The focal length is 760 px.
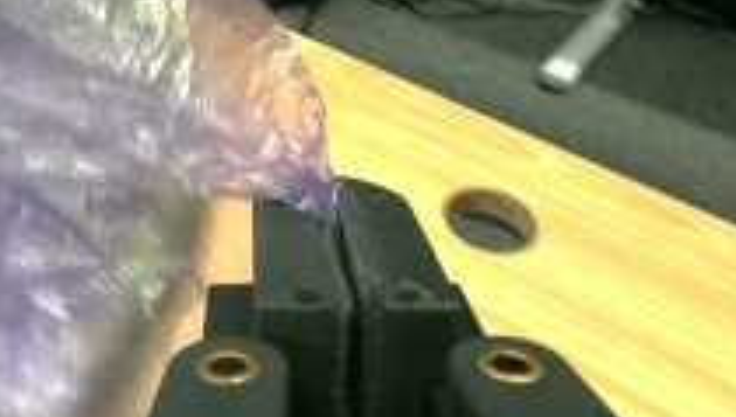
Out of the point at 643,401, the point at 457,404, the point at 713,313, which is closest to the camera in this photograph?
the point at 457,404

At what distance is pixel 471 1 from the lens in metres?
1.96

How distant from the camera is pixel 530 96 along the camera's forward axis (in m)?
1.69

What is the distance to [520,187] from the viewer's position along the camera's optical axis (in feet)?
1.46

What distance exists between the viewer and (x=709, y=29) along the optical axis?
201.2 cm

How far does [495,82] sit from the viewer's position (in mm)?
1713

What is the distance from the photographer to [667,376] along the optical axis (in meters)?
0.36

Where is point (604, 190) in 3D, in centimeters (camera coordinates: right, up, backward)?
(13.1, 1.0, -45.3)

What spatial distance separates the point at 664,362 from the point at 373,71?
0.25m

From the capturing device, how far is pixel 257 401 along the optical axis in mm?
63

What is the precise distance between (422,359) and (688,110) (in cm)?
180.5

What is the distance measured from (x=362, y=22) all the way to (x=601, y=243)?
1.48 m

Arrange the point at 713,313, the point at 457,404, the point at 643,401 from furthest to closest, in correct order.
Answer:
the point at 713,313 > the point at 643,401 > the point at 457,404

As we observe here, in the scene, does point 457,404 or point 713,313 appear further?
point 713,313

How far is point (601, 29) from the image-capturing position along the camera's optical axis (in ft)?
6.13

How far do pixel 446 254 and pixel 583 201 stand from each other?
0.315 ft

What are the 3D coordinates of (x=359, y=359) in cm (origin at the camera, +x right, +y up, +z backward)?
(-0.1, -1.6, -8.1)

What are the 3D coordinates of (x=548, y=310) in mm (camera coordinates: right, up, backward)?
(84, -48, -380)

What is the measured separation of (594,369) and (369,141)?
175 millimetres

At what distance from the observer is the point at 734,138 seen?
5.518ft

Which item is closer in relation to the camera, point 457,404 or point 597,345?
point 457,404

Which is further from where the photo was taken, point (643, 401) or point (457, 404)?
point (643, 401)
